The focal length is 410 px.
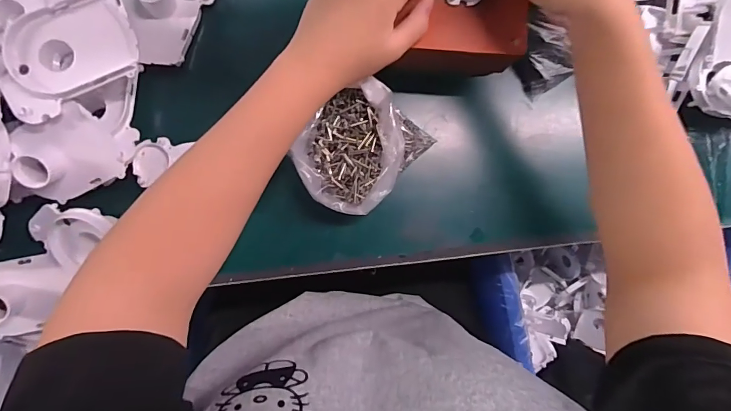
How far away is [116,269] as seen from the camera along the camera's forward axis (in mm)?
254

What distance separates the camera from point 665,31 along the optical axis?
37.7 centimetres

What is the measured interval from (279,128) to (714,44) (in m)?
0.395

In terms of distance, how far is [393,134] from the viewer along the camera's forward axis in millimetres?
341

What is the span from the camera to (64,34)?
1.003 feet

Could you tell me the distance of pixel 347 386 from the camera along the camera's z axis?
297 millimetres

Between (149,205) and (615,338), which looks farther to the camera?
(615,338)

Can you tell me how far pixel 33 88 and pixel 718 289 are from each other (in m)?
0.510

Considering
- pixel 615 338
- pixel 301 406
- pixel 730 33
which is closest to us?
pixel 301 406

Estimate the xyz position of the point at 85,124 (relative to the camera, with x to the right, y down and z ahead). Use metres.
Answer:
(-0.219, -0.063, 0.317)

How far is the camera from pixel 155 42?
0.352 metres

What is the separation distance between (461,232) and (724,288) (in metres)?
0.192

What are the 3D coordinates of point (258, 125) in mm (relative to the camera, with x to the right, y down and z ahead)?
(-73, -55, 278)

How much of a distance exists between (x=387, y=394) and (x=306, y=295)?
0.193 m

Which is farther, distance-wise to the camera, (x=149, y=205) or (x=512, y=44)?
(x=512, y=44)

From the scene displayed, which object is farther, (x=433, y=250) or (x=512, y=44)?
(x=433, y=250)

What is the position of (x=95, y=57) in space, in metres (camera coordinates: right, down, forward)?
(-0.205, -0.113, 0.308)

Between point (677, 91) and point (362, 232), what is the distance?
349 mm

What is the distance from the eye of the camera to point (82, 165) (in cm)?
33.1

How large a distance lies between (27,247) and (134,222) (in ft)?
0.654

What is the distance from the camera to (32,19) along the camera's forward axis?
0.985ft

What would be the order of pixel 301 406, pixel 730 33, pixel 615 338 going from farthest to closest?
pixel 730 33
pixel 615 338
pixel 301 406

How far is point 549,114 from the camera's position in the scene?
1.318 feet
